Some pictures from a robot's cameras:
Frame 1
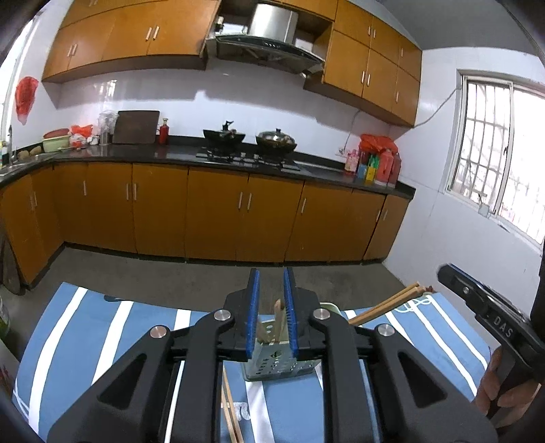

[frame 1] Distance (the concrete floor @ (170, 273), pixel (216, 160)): 0.83 m
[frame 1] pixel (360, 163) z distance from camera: 1.93 m
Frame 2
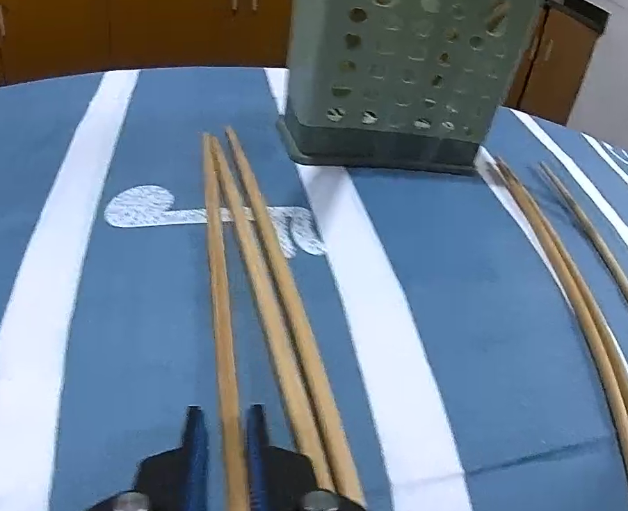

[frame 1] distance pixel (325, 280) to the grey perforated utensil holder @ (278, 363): 1.43 m
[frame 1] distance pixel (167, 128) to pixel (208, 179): 0.73 m
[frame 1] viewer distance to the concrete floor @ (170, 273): 1.33 m
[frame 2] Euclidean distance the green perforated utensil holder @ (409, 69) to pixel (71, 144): 0.20 m
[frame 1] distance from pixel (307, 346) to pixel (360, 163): 2.15 m
